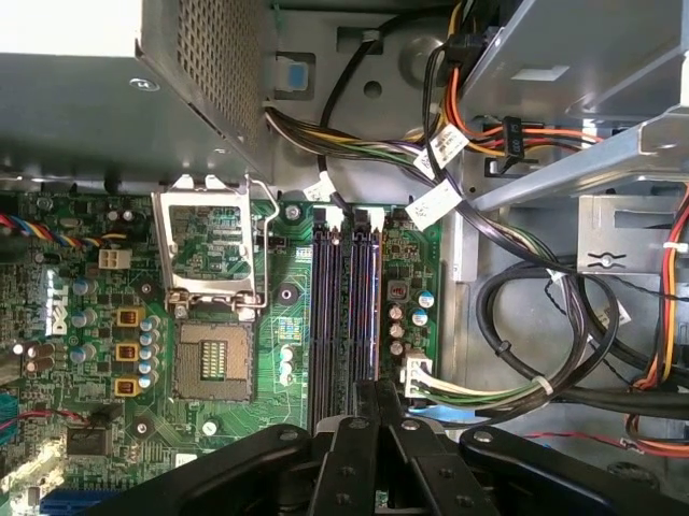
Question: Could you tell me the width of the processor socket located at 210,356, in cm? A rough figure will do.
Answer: 4cm

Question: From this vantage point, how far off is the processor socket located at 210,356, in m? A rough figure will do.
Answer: 0.23m

